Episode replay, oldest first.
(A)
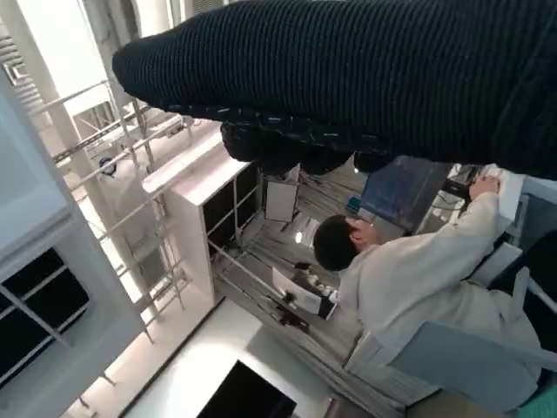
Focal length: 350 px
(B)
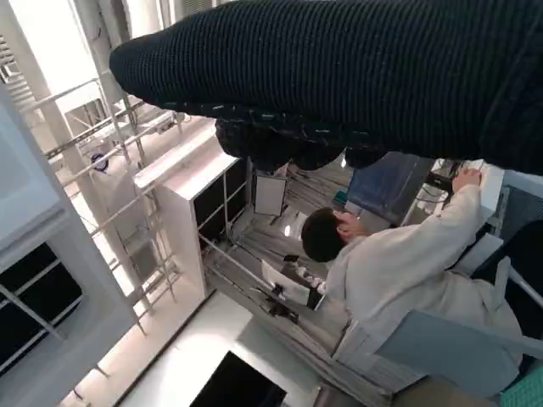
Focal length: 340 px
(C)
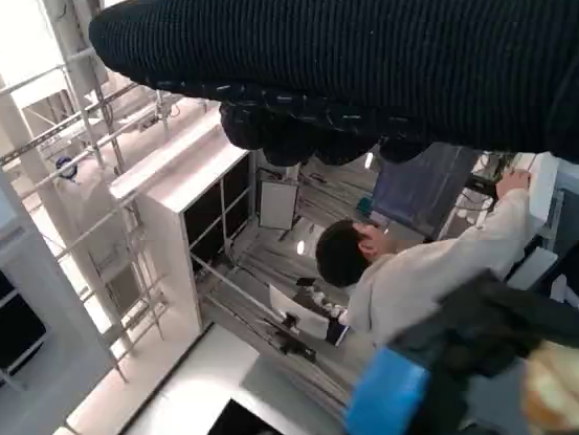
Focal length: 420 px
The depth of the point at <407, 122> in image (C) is 3.1 inches.
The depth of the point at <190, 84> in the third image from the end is 3.1 inches.
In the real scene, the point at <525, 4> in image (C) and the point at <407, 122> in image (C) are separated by 1.0 inches, point to point.
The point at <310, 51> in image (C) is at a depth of 3.0 inches.
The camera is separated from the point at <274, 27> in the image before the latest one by 2.6 inches.
